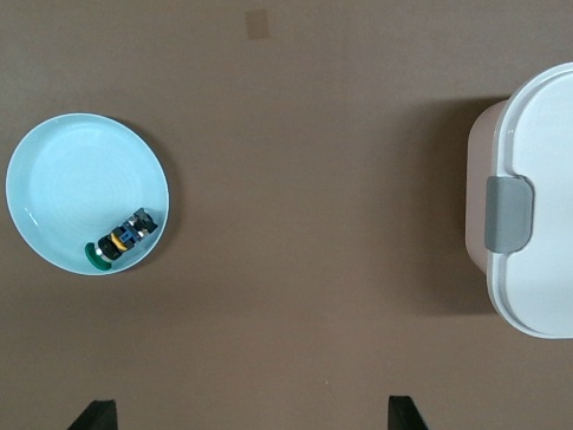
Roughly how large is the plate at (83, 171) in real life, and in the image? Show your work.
Real size ≈ 18.4 cm
Edges: (6, 194), (168, 194)
Size in pixels = 168 - 6 = 162 px
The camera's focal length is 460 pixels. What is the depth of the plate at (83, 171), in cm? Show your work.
Depth = focal length · real size / size in pixels = 460 · 18.4 / 162 = 52.2 cm
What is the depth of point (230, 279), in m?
0.556
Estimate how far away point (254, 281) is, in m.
0.557
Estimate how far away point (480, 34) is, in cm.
49.2
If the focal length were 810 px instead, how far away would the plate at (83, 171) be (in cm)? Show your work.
Depth = focal length · real size / size in pixels = 810 · 18.4 / 162 = 92.0 cm
